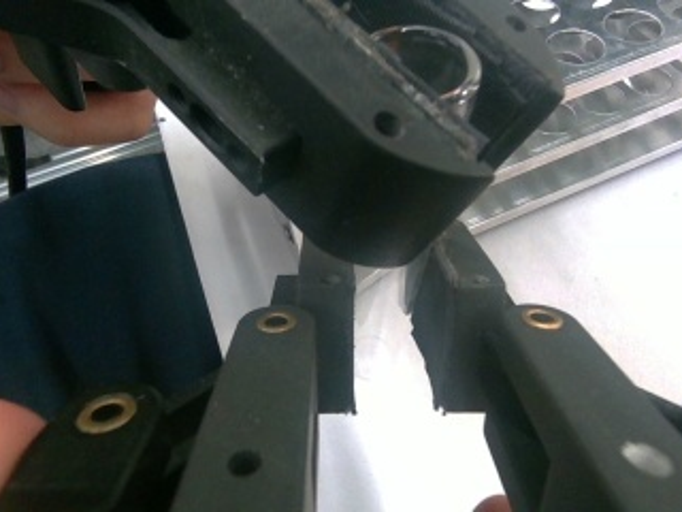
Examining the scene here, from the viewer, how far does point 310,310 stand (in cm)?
8.0

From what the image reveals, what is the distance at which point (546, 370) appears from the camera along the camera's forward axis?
0.206ft

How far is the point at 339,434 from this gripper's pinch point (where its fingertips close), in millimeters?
77

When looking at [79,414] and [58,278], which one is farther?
[58,278]

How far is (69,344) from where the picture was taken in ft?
0.805

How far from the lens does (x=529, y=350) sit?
0.067 m

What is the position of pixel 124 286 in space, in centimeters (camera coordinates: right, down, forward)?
(-12.3, 1.8, 26.3)

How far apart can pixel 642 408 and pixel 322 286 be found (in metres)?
0.048

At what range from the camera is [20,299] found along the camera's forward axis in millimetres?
252

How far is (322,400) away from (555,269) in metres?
0.143

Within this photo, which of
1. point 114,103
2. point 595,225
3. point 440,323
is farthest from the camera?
point 595,225

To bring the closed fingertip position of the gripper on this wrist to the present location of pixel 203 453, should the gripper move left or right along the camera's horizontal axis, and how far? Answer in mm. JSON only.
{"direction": "left", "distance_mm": 25}

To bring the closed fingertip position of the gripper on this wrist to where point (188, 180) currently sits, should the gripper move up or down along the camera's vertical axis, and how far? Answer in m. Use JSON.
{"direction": "up", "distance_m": 0.047}

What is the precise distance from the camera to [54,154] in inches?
44.67

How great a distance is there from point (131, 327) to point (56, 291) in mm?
47

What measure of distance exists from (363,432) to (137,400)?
0.116 metres

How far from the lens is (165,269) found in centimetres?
26.9

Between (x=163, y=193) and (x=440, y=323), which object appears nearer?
(x=440, y=323)

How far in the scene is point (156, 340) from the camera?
253 mm

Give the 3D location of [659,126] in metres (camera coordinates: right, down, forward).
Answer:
(0.141, -0.057, 0.202)

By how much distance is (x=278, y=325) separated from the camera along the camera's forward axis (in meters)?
0.077

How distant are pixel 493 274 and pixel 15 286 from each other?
27.0cm

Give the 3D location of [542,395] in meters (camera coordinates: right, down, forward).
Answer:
(0.026, 0.018, 0.060)

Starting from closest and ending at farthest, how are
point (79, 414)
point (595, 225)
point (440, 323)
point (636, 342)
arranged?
point (79, 414), point (440, 323), point (636, 342), point (595, 225)

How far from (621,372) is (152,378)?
9.30 inches

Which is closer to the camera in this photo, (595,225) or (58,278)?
(595,225)

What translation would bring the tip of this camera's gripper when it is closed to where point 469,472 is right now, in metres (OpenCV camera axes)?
(0.033, 0.064, 0.042)
